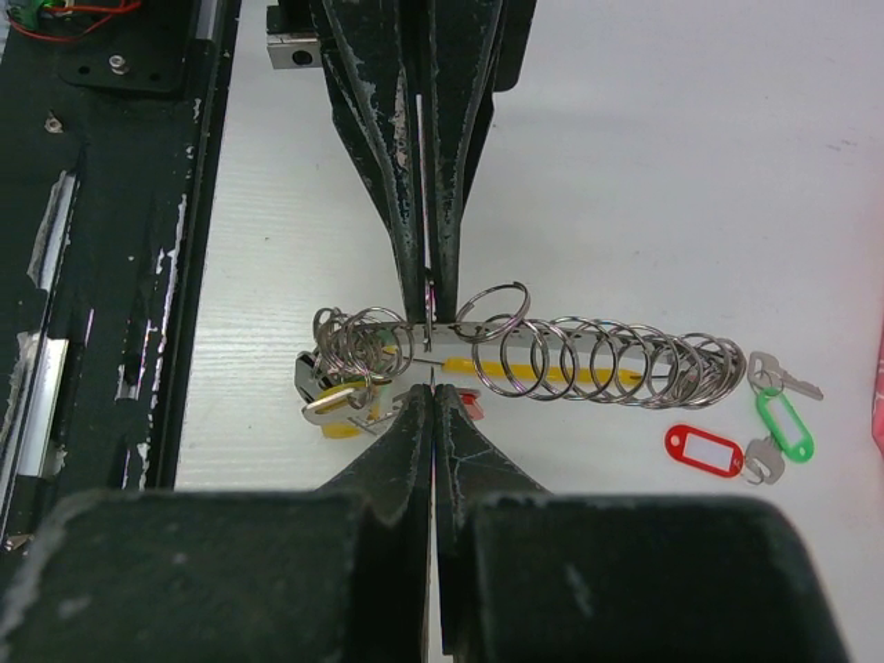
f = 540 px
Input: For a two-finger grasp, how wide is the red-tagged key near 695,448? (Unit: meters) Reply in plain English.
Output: A gripper closing on the red-tagged key near 695,448 needs an opening of about 0.021 m.
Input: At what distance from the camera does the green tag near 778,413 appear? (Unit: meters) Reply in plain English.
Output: Looking through the camera, the green tag near 778,413 is about 0.329 m away.
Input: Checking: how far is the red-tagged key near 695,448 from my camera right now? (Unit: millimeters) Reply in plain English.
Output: The red-tagged key near 695,448 has a depth from the camera of 314 mm.
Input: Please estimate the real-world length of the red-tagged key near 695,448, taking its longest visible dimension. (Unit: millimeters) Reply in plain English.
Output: At full length, the red-tagged key near 695,448 measures close to 48 mm.
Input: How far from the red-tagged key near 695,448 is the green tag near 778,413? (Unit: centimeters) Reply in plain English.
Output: The estimated distance from the red-tagged key near 695,448 to the green tag near 778,413 is 6.3 cm.
